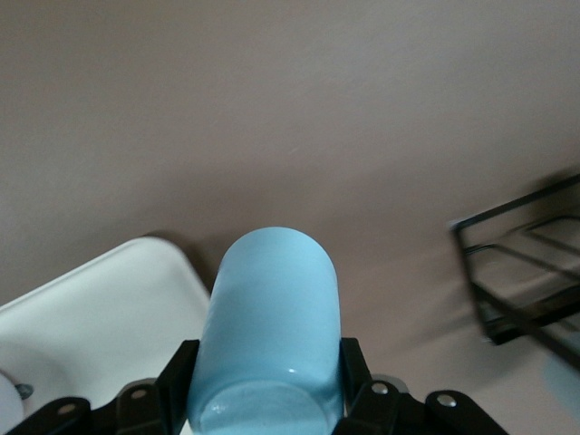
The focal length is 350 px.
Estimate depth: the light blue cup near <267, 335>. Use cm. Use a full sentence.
The estimated depth of the light blue cup near <267, 335> from the camera is 12.6 centimetres.
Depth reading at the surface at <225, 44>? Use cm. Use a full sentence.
From where the picture was taken, the surface at <225, 44> is about 26.9 centimetres away.
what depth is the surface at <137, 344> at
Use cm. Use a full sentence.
Relative to the camera, the surface at <137, 344> sits at a depth of 31.9 centimetres.
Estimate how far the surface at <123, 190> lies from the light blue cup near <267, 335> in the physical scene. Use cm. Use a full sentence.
The distance separating the light blue cup near <267, 335> and the surface at <123, 190> is roughly 21.9 centimetres.
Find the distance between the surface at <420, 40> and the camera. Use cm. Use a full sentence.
The camera is separated from the surface at <420, 40> by 28.0 centimetres.
